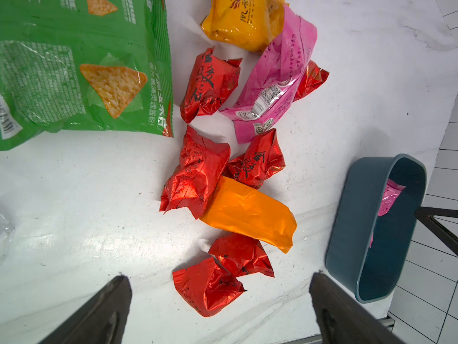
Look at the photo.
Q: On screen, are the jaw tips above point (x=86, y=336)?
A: Yes.
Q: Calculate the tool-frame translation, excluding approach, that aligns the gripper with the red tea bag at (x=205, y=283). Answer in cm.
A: The alignment correction needed for the red tea bag at (x=205, y=283) in the gripper frame is 0.5 cm to the left and 11.3 cm down.
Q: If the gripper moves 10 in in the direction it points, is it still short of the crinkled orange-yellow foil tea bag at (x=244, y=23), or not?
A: No.
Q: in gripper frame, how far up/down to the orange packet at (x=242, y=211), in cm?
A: In the gripper's frame, the vertical correction needed to align with the orange packet at (x=242, y=211) is 4.6 cm down.
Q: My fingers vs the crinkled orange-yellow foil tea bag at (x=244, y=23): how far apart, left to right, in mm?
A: My estimate is 32 mm to the right.
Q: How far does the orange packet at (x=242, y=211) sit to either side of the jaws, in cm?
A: 3.5 cm to the right to line up with the orange packet at (x=242, y=211).
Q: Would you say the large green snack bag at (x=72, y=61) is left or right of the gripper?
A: Looks like left.
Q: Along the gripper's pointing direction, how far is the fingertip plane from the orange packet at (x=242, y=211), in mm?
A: Around 109 mm forward.
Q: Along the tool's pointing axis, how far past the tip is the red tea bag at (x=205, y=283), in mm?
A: Approx. 76 mm.
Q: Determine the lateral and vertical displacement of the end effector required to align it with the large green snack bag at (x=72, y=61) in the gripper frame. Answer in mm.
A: To line the gripper up with the large green snack bag at (x=72, y=61) in its own frame, it should move 90 mm to the left and 91 mm up.
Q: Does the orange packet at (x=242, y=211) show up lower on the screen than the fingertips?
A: No.
